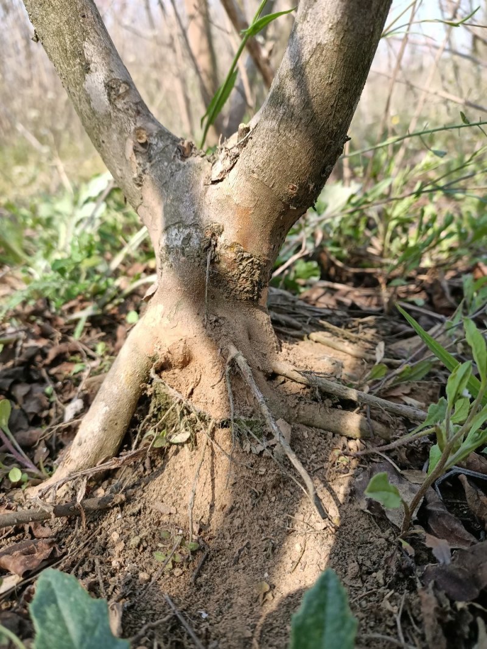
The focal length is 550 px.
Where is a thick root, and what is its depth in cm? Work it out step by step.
Position in the image: (111, 404)
Edges: (36, 494), (154, 313)
Apparent size = sqrt((154 - 36)**2 + (494 - 313)**2) = 216 px
Real size ~ 16.4 cm
Distance from the camera = focal length * real size / apparent size = 550 * 16.4 / 216 = 41.8 cm
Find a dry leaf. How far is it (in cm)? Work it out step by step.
Position in the image: (445, 523)
Edges: (425, 497), (465, 547)
Apparent size = sqrt((465 - 425)**2 + (547 - 497)**2) = 64 px
Real size ~ 4.0 cm
Distance from the camera = focal length * real size / apparent size = 550 * 4.0 / 64 = 34.4 cm
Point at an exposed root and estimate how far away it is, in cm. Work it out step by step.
Position in the image: (275, 428)
Edges: (230, 346), (326, 517)
Apparent size = sqrt((326 - 230)**2 + (517 - 346)**2) = 196 px
Real size ~ 12.9 cm
Distance from the camera = focal length * real size / apparent size = 550 * 12.9 / 196 = 36.2 cm
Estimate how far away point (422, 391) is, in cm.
45.8
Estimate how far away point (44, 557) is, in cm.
35.4
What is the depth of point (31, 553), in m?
0.358
